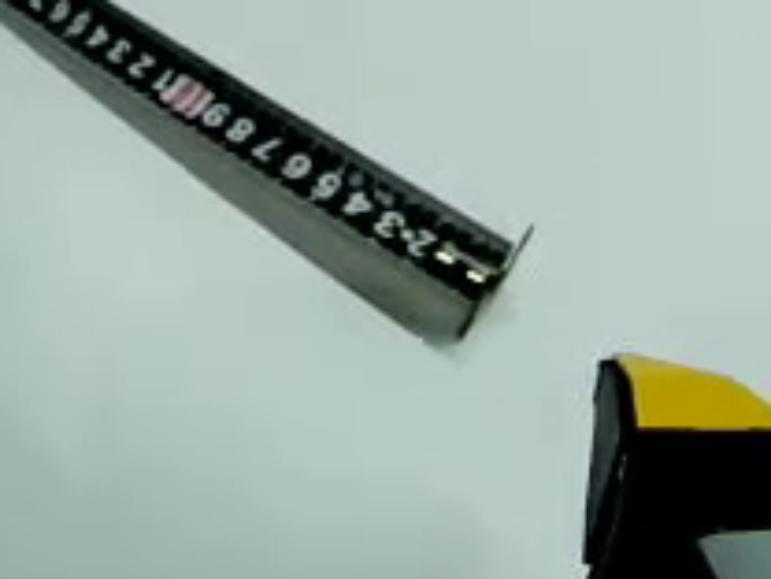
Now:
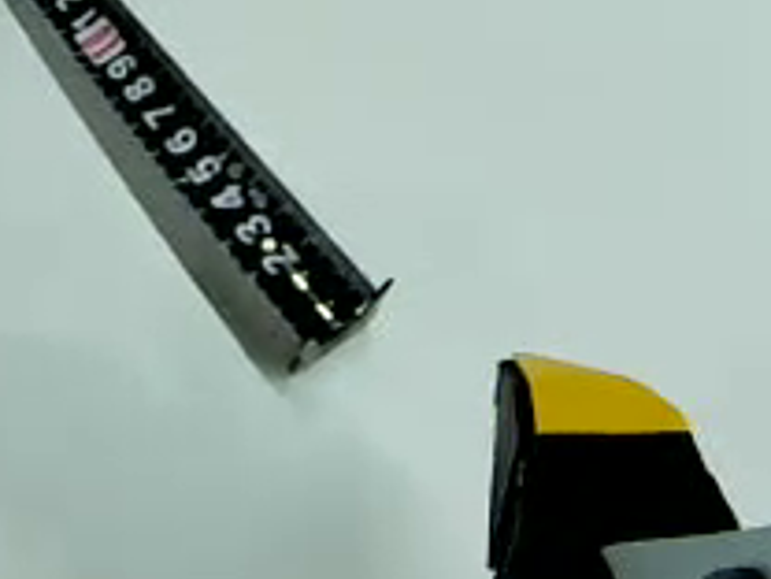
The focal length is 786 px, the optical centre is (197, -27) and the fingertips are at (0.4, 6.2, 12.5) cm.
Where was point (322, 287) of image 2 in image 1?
[467, 256]
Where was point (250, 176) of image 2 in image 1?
[371, 181]
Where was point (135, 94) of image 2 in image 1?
[238, 136]
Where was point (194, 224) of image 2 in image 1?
[335, 233]
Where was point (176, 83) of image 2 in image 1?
[275, 118]
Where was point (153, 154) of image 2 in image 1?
[277, 182]
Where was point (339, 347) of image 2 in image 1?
[490, 302]
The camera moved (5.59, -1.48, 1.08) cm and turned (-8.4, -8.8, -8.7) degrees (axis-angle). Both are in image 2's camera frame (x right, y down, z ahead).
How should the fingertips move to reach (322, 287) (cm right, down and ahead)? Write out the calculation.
Match in image 1: (467, 256)
Lens distortion: significant, but it mostly cancels in the depth
With the camera's turn undone = (467, 256) rotated by (8.4, 8.8, 8.7) degrees = (555, 192)
Shift in x = 555 − 322 = 233 px
Pixels from centre = 555 − 197 = 358 px
Depth = (focal length × move right − pixels from centre × move ahead) ÷ shift = (786 × 5.59 − 358 × 1.08) ÷ 233 = (4393.74 − 386.64) ÷ 233 = 4007.1 ÷ 233 = 17.2 cm
Right of the camera ≈ 2.9 cm
Down from the camera ≈ 7.3 cm
Offset = (right, down, depth) − fingertips = (2.9, 7.3, 17.2) − (0.4, 6.2, 12.5) = (2.5, 1.1, 4.7) cm
Between the fingers? no
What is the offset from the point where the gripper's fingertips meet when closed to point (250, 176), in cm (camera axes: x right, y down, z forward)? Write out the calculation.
Match in image 1: (371, 181)
Lens distortion: small
With the camera's turn undone = (371, 181) rotated by (8.4, 8.8, 8.7) degrees = (469, 101)
Shift in x = 469 − 250 = 219 px
Pixels from centre = 469 − 197 = 272 px
Depth = (focal length × move right − pixels from centre × move ahead) ÷ shift = (786 × 5.59 − 272 × 1.08) ÷ 219 = (4393.74 − 293.76) ÷ 219 = 4099.98 ÷ 219 = 18.7 cm
Right of the camera = (x − centre x) × depth ÷ focal length = (250 − 197) × 18.7 ÷ 786 = 1.3 cm
Down from the camera = (y − centre y) × depth ÷ focal length = (176 − (-27)) × 18.7 ÷ 786 = 4.8 cm
Offset = (right, down, depth) − fingertips = (1.3, 4.8, 18.7) − (0.4, 6.2, 12.5) = (0.9, -1.4, 6.2) cm
Between the fingers? no
